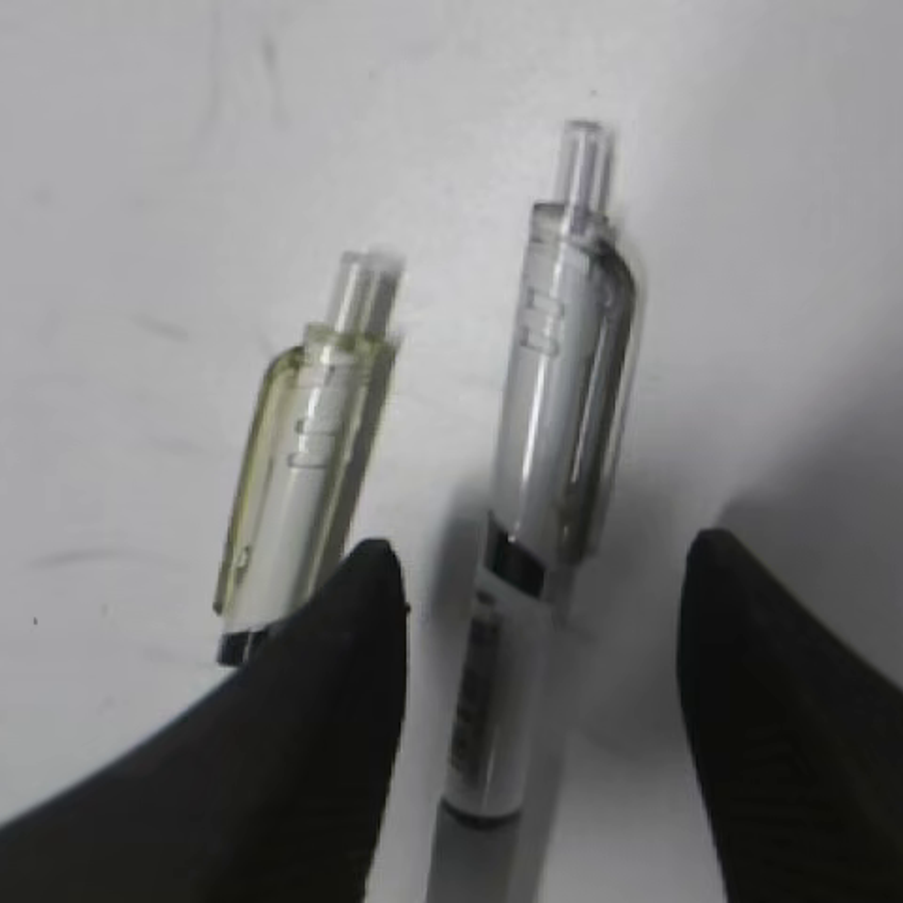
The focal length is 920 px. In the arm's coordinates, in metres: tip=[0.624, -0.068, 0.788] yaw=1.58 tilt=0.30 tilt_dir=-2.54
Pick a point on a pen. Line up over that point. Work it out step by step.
Pen: at (563, 394)
Going straight down, the gripper lands at: (544, 610)
Offset right in the image: about 0.002 m
Offset up in the image: about 0.029 m
Image right, in the arm's axes = (cos(yaw), sin(yaw)) = (cos(1.58), sin(1.58)) = (-0.009, 1.000)
Image up, in the arm's axes = (-sin(yaw), cos(yaw)) = (-1.000, -0.009)
Move = offset right * image right + offset up * image up = 0.002 * (-0.009, 1.000) + 0.029 * (-1.000, -0.009) = (-0.029, 0.002) m
New position = tip + move = (0.624, -0.068) + (-0.029, 0.002) = (0.595, -0.066) m
Distance to move = sqrt((-0.029)^2 + 0.002^2) = 0.029 m
Lined up before the move (within 0.02 m)? 0.029 >= 0.02, so no
